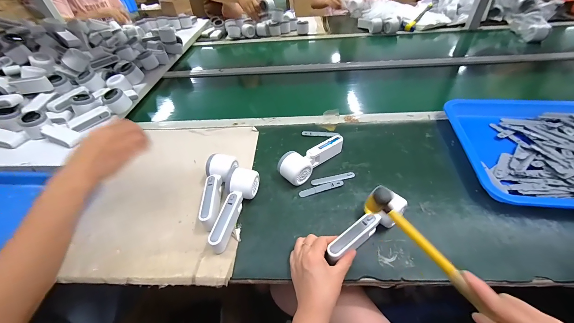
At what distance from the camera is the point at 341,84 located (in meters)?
0.738

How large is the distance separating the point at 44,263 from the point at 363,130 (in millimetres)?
646

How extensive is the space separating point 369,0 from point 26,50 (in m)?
1.492

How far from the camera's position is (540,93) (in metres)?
1.272

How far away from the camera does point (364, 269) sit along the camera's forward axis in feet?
1.280

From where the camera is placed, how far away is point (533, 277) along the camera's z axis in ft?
1.195

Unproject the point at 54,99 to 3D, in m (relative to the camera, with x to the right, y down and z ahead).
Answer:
(-0.678, -0.180, 0.712)

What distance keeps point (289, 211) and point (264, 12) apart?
1107mm

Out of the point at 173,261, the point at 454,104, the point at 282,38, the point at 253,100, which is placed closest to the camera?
the point at 173,261

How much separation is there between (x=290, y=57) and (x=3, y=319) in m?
1.251

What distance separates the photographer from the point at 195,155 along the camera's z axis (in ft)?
1.997

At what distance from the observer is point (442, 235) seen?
1.402 feet

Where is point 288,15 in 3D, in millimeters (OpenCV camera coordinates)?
(6, -810, 1356)

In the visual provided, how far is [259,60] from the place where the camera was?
127.9 centimetres

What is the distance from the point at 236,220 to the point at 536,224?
0.528m

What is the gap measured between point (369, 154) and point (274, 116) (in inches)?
11.64

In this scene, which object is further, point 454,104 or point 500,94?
point 500,94

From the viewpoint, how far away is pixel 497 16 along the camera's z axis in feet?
3.745

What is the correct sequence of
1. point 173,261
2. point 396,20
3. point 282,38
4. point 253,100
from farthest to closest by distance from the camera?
point 282,38 → point 396,20 → point 253,100 → point 173,261

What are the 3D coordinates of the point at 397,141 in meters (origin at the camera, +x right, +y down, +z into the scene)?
(0.272, -0.050, 0.601)

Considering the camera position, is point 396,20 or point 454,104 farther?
point 396,20

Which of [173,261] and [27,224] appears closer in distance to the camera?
[27,224]

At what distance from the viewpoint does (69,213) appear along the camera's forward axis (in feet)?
1.231
